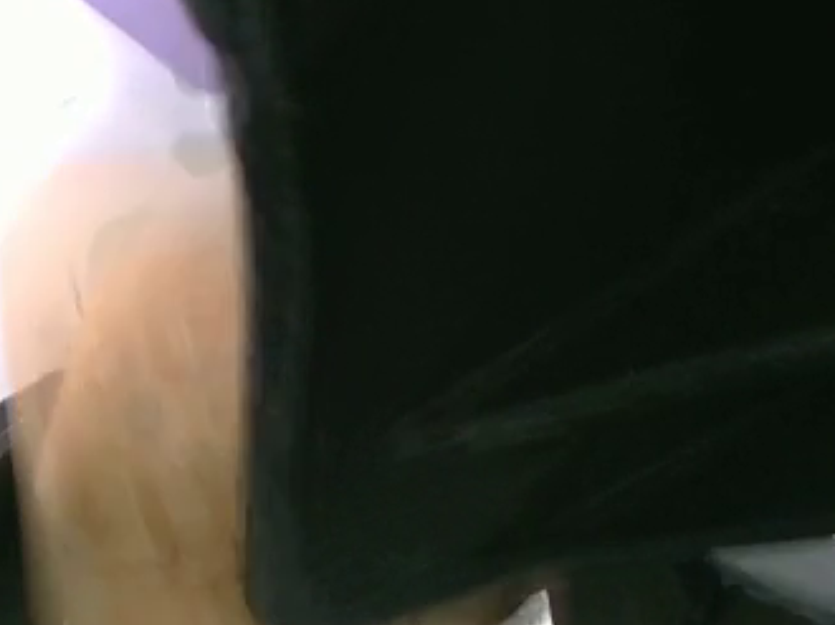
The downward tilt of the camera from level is 72°.
